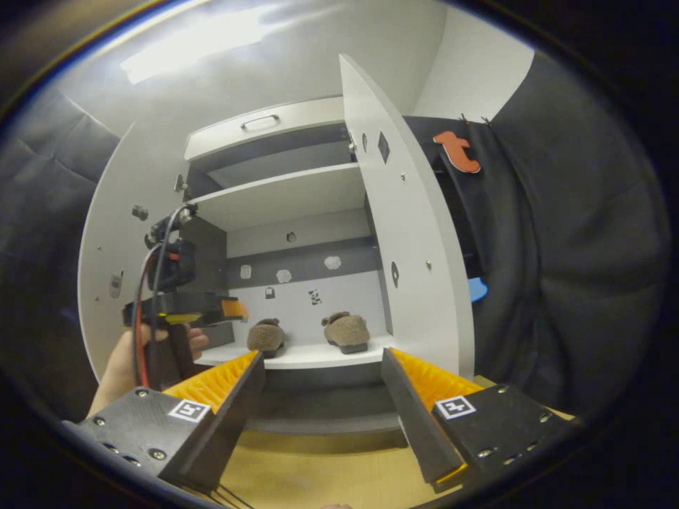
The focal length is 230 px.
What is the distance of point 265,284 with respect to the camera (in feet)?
2.230

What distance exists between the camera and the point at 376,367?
22.93 inches

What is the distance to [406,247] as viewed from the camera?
9.82 inches

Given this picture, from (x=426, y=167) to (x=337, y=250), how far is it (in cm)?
53.7

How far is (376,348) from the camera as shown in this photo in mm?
436

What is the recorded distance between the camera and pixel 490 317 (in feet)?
2.316

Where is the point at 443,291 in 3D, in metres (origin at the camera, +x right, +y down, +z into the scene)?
(0.083, 0.032, 0.163)

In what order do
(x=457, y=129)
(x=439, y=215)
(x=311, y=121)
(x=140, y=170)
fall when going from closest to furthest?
(x=439, y=215), (x=140, y=170), (x=311, y=121), (x=457, y=129)

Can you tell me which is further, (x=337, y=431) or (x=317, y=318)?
(x=317, y=318)

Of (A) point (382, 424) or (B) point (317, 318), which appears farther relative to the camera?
(B) point (317, 318)

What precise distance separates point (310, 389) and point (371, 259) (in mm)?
491

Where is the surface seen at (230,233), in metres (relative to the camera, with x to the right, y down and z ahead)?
(-0.380, -0.086, 0.727)

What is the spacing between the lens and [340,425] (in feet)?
1.134

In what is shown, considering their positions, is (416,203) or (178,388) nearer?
(178,388)

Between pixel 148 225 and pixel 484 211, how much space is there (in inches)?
41.91

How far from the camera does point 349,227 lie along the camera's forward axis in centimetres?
71.3

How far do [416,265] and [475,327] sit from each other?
0.721m

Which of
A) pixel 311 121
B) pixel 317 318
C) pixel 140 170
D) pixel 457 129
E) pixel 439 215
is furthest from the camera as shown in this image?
pixel 457 129

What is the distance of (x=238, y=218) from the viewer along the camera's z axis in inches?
25.41

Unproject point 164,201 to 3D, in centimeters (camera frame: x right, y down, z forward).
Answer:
(-40.7, -14.6, 40.1)

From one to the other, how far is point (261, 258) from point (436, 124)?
1039 millimetres

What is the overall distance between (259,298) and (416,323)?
552mm

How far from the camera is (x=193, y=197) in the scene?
1.707 feet
